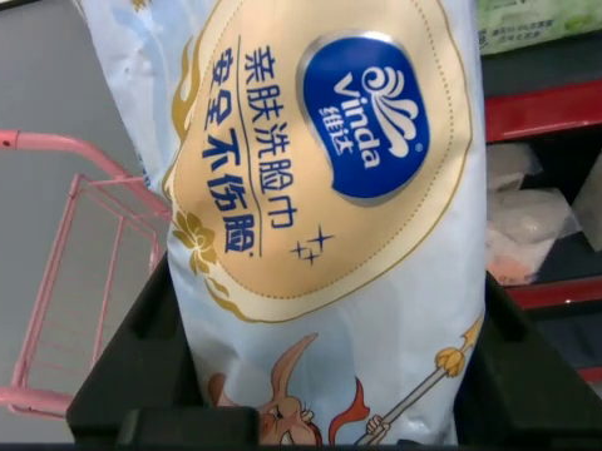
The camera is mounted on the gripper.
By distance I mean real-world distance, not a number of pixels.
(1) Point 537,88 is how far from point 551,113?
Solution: Just about 2.7 cm.
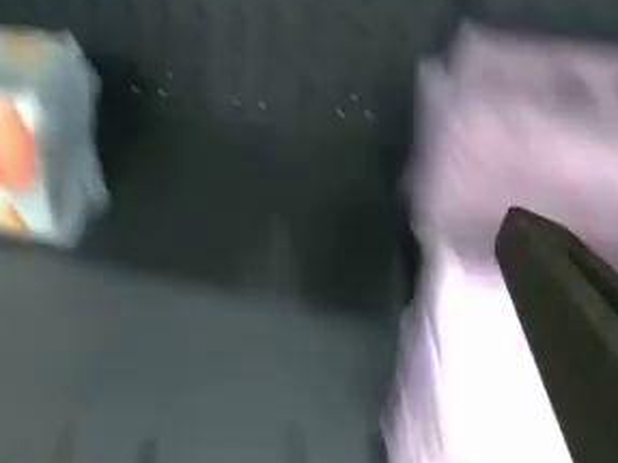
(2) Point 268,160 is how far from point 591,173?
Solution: Just about 19.7 cm.
